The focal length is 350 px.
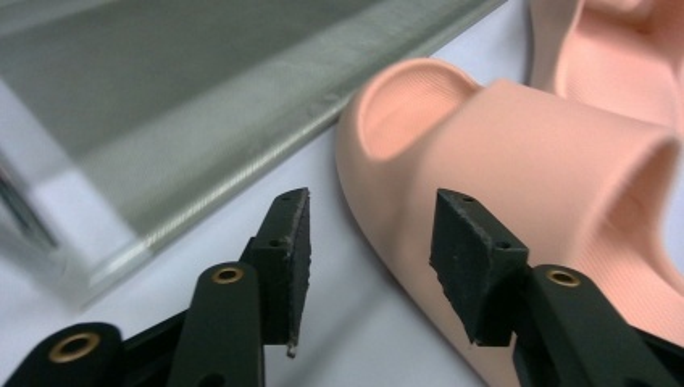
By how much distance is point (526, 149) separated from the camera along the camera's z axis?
0.127 metres

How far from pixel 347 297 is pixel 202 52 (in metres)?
0.198

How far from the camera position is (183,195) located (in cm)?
18.2

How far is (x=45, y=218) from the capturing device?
170 mm

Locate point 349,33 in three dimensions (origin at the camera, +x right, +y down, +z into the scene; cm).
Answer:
(0.6, -12.7, 27.5)

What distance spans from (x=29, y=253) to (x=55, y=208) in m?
0.024

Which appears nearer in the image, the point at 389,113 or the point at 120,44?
the point at 389,113

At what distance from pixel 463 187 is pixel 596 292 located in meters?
0.071

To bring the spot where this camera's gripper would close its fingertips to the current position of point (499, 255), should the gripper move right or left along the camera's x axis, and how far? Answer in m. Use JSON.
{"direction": "right", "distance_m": 0.022}

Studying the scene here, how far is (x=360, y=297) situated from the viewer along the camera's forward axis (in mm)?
165

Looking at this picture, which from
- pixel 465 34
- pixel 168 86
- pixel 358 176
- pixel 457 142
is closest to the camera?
pixel 457 142

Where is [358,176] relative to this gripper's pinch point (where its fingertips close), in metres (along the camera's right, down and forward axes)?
(-0.002, -0.016, 0.055)

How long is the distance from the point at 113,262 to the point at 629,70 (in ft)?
1.125

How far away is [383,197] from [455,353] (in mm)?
77

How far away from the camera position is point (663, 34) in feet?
0.857

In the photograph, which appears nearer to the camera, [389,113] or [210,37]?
[389,113]

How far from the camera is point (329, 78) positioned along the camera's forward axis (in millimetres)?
244

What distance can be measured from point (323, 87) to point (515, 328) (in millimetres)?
198

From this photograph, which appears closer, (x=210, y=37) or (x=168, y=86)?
(x=168, y=86)

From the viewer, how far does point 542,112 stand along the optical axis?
0.136 m

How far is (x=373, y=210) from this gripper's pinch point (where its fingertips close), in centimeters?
4.7

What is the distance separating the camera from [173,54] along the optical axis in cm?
24.3

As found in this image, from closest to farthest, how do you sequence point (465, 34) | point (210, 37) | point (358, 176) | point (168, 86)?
point (358, 176) < point (168, 86) < point (210, 37) < point (465, 34)

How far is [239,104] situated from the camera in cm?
22.3

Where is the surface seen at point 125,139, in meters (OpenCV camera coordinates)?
(-0.125, -0.031, 0.200)

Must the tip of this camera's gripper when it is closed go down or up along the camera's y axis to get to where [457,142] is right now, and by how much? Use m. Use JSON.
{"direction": "up", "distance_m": 0.028}

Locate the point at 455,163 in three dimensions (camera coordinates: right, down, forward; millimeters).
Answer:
(45, -12, 137)
